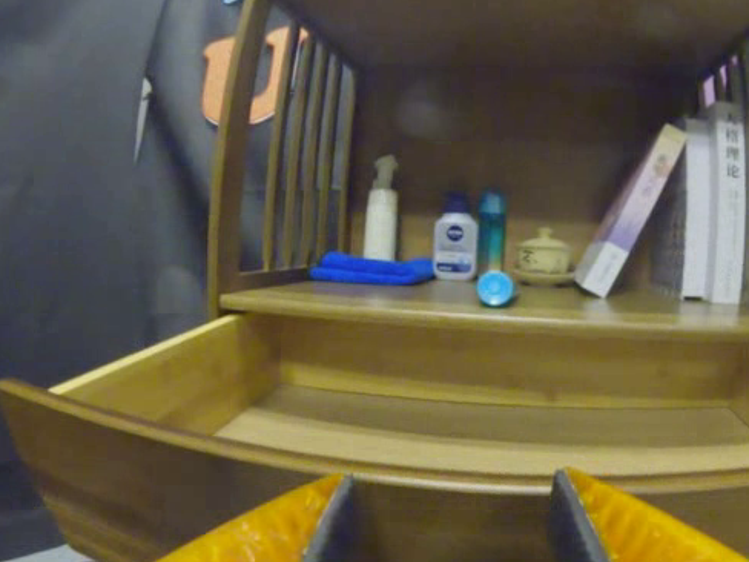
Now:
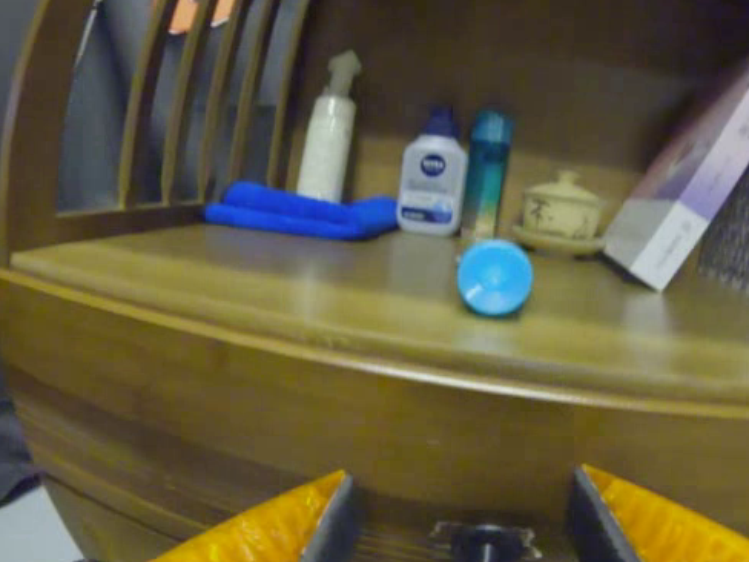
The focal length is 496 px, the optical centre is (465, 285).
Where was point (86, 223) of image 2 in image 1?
[252, 276]
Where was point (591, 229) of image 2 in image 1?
[564, 266]
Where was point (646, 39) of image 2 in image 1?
[593, 124]
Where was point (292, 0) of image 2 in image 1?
[343, 112]
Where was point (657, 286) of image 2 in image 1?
[600, 294]
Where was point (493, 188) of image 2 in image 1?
[497, 244]
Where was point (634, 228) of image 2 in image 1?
[588, 261]
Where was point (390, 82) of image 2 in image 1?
[418, 173]
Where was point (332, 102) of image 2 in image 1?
[381, 193]
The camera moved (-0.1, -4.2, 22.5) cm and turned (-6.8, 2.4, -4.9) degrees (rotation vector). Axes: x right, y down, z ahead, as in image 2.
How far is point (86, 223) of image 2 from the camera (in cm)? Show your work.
Match in image 1: (252, 276)
Lens distortion: too large to triangulate
Depth ≈ 23.4 cm
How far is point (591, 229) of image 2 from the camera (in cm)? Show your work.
Match in image 1: (564, 266)
Lens distortion: too large to triangulate
Depth ≈ 41.2 cm
